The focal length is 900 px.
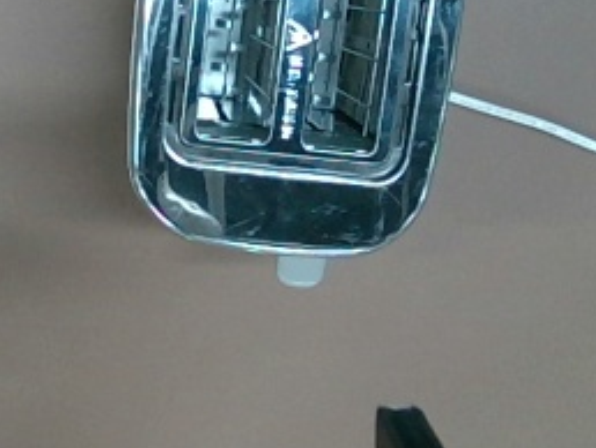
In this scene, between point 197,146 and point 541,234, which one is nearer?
point 197,146

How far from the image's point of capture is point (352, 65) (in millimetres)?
504

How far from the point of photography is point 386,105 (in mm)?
449

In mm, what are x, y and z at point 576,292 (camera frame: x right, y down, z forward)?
(195, 46, 680)

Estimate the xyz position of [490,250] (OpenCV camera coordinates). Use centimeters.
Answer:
(13.4, 1.7, 66.3)

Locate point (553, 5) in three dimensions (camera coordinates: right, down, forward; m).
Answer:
(0.173, -0.150, 0.622)

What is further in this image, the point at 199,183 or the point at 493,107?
the point at 493,107

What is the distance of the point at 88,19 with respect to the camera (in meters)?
0.578

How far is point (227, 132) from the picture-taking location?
44.1 centimetres

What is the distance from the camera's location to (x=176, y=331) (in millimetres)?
645

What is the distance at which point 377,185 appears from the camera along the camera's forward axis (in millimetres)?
445

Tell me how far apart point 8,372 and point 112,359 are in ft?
0.246

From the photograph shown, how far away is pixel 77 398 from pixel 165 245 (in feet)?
0.424

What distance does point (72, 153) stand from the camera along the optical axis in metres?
0.600

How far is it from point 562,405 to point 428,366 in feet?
0.341

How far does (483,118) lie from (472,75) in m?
0.032

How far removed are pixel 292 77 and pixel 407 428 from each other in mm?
300

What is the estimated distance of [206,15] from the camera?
418 millimetres

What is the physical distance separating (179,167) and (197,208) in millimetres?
23

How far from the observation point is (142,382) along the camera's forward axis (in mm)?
652
